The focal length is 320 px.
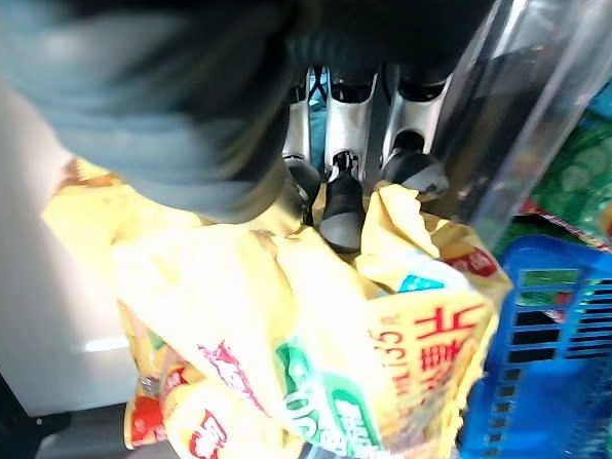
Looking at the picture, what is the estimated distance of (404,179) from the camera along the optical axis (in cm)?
10.6

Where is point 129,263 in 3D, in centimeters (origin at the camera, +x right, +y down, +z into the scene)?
(-5.7, 1.1, 10.2)

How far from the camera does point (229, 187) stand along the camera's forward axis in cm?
6.7

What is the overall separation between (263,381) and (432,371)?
0.052 metres

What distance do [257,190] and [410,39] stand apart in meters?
0.045

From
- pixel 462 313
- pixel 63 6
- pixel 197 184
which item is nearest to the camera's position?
pixel 63 6

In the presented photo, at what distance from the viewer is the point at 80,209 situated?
0.107 m

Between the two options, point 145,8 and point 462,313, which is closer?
point 145,8

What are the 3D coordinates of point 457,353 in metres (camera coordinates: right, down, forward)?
(0.045, 0.037, 0.098)

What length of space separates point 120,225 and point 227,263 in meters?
0.040

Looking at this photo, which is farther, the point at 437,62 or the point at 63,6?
the point at 437,62

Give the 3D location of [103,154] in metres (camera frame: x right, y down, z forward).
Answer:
(-0.034, -0.013, 0.054)

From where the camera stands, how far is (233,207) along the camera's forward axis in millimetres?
74

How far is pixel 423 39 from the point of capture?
7.2 centimetres

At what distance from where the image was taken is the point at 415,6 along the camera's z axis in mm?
64

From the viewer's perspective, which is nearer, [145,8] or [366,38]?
[145,8]

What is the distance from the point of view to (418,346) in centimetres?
9.3

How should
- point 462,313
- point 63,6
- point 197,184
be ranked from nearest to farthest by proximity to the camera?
point 63,6, point 197,184, point 462,313

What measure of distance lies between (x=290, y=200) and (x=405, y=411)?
0.076 m

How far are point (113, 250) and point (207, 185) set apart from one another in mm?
59

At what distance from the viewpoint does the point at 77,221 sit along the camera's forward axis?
10.6 cm

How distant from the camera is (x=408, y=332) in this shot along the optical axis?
9.0 cm
